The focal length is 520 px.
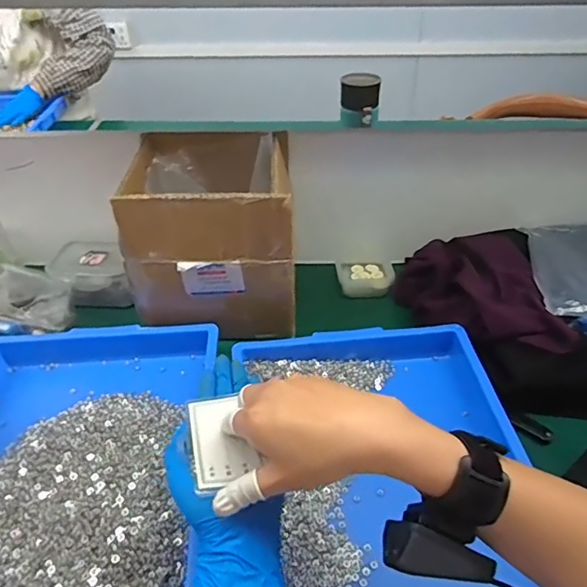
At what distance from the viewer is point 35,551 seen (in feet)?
1.577

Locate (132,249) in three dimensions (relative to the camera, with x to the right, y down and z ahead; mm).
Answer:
(-190, -51, 619)

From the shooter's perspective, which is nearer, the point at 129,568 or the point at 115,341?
the point at 129,568

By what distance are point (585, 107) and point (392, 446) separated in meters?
1.642

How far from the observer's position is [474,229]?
84.9 centimetres

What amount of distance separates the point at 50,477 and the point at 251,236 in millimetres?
334

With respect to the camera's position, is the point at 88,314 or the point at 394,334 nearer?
the point at 394,334

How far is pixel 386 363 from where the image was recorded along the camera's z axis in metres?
0.669

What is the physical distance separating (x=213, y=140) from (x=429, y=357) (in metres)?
0.416

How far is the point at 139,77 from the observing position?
7.068ft

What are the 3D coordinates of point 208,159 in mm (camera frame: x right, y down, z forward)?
(-120, -189, 736)

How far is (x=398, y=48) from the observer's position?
2.134 meters

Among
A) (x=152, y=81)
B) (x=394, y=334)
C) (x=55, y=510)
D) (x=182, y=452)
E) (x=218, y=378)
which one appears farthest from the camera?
(x=152, y=81)

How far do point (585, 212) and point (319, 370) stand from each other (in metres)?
0.534

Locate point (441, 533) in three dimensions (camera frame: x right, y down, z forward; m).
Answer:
(0.095, 0.153, 0.335)

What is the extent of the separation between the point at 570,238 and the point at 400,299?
0.255 metres

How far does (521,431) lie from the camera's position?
1.936 ft

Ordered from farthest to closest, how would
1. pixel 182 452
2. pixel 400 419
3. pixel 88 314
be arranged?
pixel 88 314, pixel 182 452, pixel 400 419

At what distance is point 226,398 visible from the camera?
0.441m

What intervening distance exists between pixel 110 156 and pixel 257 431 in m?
0.535

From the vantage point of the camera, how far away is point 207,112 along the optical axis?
2311 mm

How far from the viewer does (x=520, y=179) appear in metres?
0.804

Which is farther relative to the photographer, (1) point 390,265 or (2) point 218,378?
(1) point 390,265
